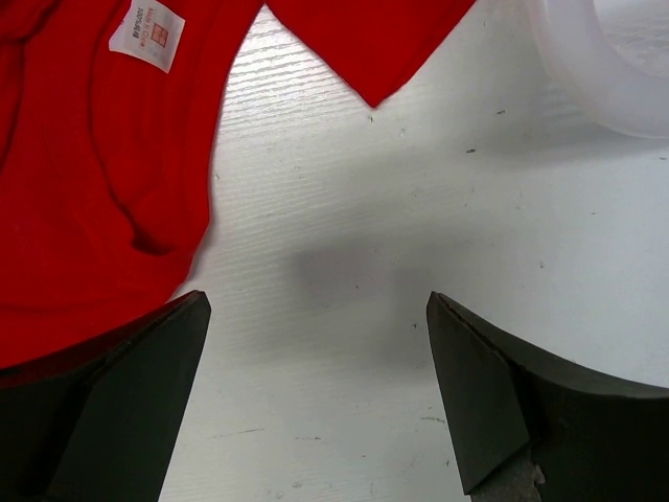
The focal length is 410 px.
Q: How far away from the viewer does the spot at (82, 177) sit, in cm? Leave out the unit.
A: 20.5
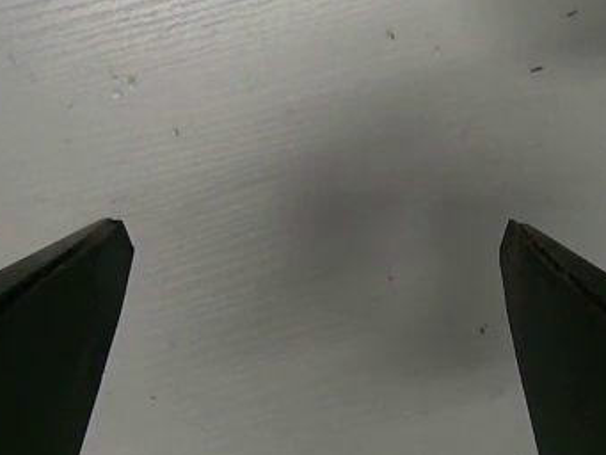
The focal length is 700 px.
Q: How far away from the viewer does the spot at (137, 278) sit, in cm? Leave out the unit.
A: 26.2
